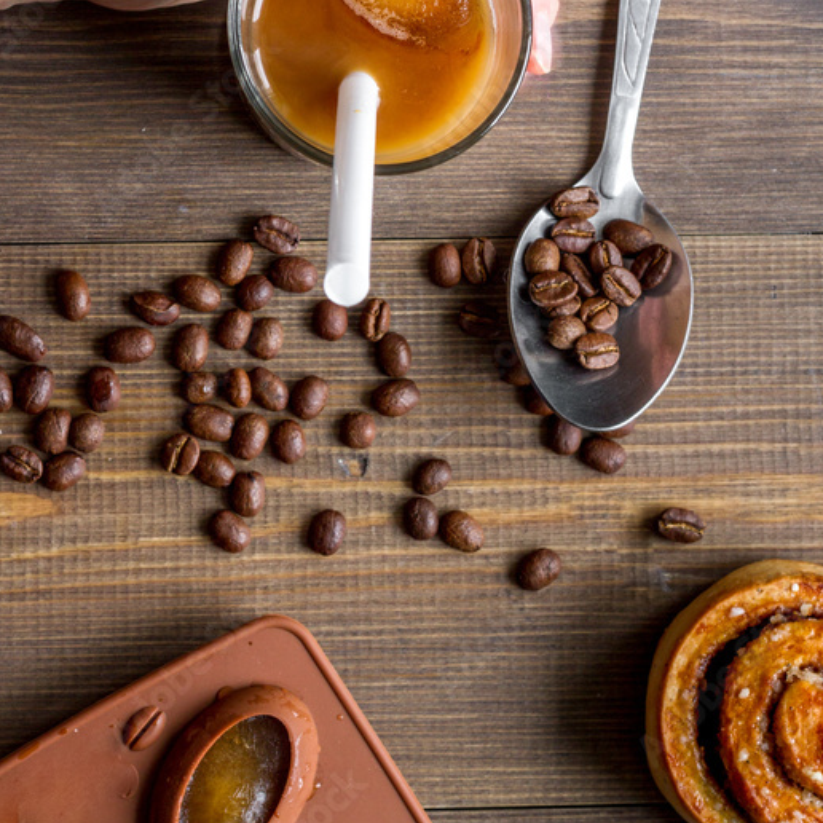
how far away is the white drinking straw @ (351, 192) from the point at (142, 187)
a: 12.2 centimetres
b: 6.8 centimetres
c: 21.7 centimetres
a
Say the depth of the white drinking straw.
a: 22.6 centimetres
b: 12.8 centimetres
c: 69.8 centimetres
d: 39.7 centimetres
d
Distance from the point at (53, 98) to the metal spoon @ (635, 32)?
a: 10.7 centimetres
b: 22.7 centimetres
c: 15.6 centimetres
c
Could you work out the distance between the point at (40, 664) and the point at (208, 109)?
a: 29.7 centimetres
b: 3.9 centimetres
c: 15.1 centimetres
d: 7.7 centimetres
c
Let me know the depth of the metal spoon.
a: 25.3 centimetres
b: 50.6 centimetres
b
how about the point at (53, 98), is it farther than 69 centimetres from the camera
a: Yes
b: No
b
